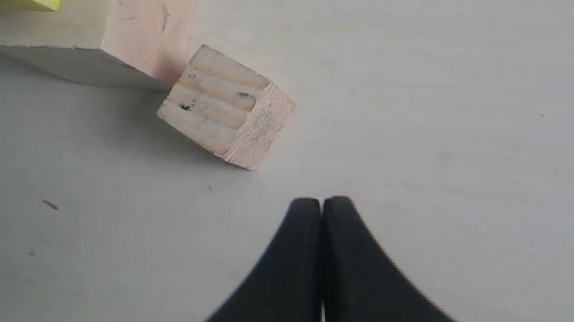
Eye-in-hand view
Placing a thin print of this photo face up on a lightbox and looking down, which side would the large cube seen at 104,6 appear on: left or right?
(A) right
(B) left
(B)

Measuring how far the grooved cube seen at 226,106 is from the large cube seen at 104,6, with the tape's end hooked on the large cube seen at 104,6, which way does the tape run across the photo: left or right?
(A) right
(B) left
(A)

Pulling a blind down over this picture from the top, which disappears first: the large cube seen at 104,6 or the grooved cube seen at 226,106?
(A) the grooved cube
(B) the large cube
(B)

